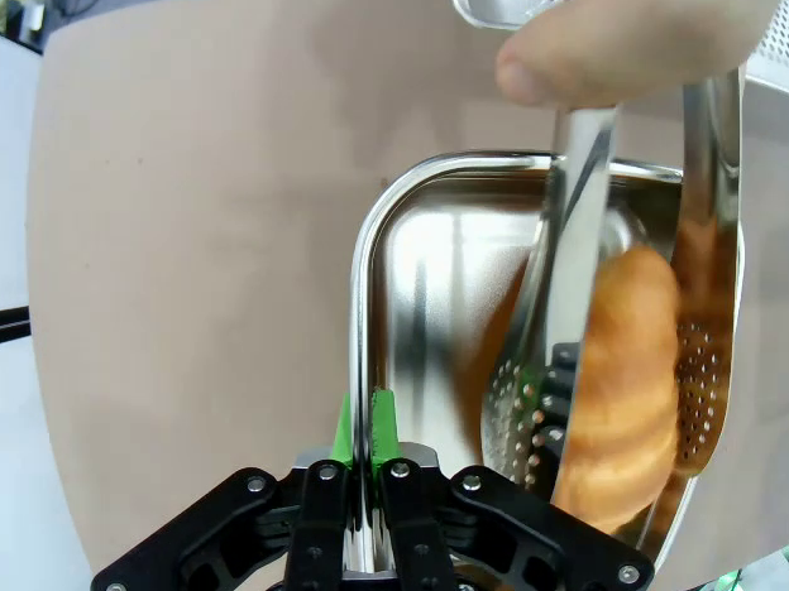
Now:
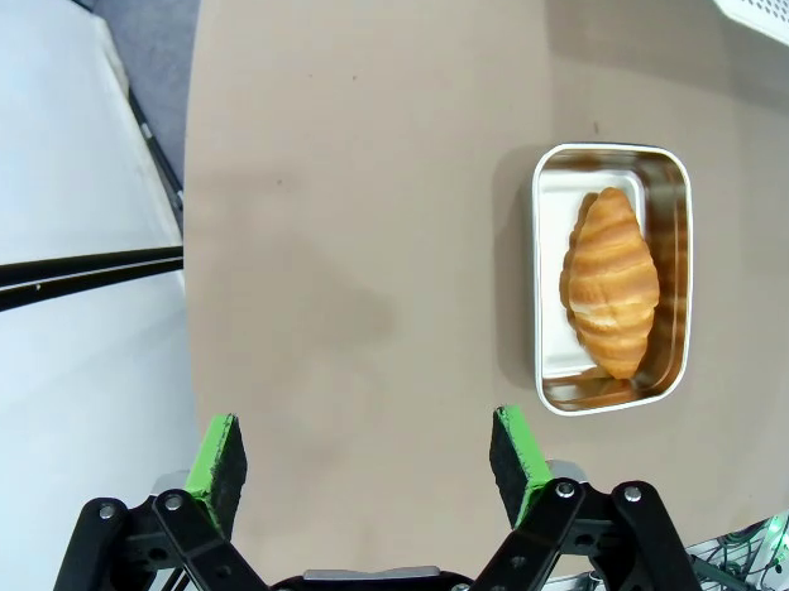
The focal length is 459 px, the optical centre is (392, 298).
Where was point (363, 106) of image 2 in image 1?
[147, 190]
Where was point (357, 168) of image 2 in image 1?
[143, 251]
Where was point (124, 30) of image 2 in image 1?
hidden
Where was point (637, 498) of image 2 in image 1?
on the gripper
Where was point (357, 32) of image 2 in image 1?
[143, 115]
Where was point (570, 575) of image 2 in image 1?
out of view
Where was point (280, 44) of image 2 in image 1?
[86, 135]
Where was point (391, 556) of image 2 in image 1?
out of view
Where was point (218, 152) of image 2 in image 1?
[45, 239]
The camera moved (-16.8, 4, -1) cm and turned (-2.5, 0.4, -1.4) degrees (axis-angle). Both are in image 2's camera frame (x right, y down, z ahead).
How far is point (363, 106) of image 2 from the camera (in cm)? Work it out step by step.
In image 1: (147, 190)
Lens distortion: too large to triangulate
Depth ≈ 31.9 cm
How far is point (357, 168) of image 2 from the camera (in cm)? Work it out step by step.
In image 1: (143, 251)
Lens distortion: too large to triangulate
Depth ≈ 32.7 cm
